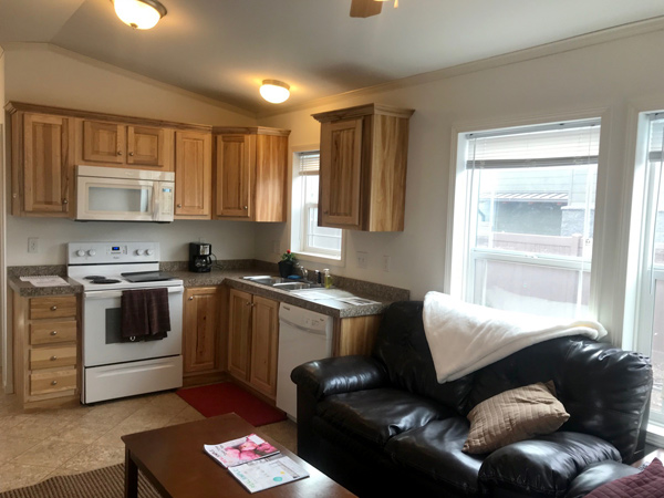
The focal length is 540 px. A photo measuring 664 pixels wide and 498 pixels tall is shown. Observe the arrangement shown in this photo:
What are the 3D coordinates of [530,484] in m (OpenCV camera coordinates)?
(0.68, 0.80, 1.85)

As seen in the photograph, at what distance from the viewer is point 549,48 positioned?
2.78 meters

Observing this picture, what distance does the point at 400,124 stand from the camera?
360cm

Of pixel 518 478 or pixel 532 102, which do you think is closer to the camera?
pixel 518 478

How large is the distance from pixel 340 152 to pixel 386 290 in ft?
3.34

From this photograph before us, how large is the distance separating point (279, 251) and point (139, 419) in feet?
6.28

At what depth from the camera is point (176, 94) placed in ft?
15.5

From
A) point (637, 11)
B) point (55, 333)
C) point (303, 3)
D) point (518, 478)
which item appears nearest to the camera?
point (518, 478)

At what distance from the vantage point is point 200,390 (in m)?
4.34

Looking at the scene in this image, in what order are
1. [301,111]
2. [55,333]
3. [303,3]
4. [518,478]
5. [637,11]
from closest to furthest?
[518,478] < [637,11] < [303,3] < [55,333] < [301,111]

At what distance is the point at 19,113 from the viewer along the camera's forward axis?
3.83 m

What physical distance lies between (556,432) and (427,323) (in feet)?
3.19

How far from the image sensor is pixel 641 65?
96.5 inches

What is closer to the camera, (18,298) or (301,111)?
(18,298)

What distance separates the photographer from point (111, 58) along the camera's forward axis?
13.9 ft

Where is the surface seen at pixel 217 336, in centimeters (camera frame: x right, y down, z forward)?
(-96, 74, 455)

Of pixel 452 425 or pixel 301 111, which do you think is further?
pixel 301 111

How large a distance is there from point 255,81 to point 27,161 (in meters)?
1.75

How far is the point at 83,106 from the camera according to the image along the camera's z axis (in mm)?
4297

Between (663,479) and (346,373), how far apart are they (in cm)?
168

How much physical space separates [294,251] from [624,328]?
288 centimetres

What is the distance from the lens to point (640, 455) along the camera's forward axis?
2.32 metres

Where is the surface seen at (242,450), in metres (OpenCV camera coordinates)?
(-0.36, 0.82, 2.20)
